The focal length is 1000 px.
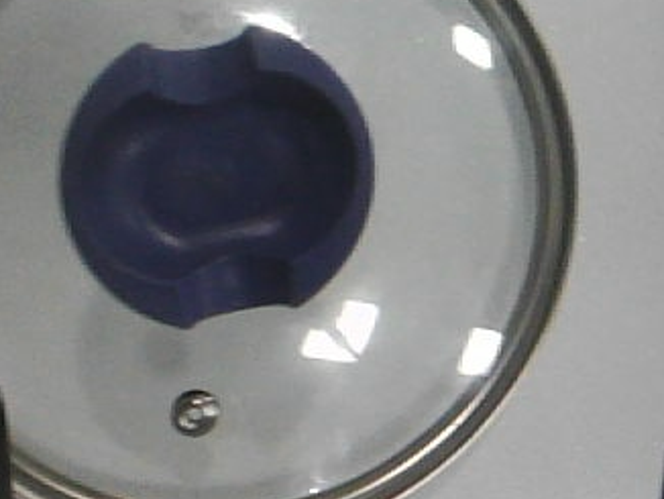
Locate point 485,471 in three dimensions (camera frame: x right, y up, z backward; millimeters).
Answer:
(39, -56, -255)

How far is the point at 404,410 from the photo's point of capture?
0.253m

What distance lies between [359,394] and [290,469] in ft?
0.083

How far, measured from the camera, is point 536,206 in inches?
10.15

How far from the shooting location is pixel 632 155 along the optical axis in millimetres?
260

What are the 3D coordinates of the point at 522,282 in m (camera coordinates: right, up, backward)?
(0.049, -0.008, -0.257)

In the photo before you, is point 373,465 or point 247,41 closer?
point 247,41

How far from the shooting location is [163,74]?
0.645 ft

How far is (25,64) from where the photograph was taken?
251mm

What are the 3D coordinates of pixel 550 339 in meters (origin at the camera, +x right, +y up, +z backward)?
(0.056, -0.023, -0.257)

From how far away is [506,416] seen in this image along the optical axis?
0.839 feet

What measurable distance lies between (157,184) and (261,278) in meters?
0.029

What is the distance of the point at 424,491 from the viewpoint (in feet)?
0.832

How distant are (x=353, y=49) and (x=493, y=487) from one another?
118 mm

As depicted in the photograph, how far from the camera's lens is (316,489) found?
0.250 meters

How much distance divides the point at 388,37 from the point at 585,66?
0.052m

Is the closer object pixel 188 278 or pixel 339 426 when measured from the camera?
pixel 188 278

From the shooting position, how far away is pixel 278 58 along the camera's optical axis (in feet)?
0.642

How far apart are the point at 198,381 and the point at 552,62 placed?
0.121 meters

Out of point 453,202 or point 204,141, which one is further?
point 453,202

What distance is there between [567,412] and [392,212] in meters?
0.068
